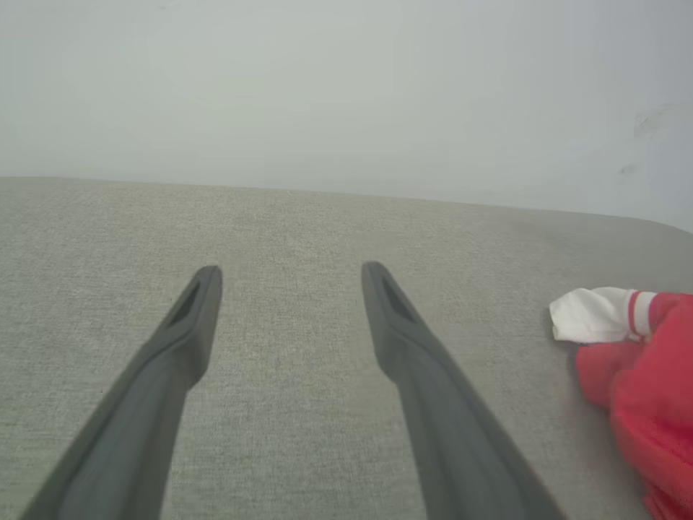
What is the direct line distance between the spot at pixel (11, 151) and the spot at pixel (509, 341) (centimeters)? around 69.8cm
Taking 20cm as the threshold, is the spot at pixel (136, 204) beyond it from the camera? yes
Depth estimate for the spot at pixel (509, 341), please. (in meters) around 0.263m
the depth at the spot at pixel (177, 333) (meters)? around 0.074m
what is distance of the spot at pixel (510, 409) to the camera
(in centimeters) around 21.9cm
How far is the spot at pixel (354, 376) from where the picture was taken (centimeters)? around 21.3cm
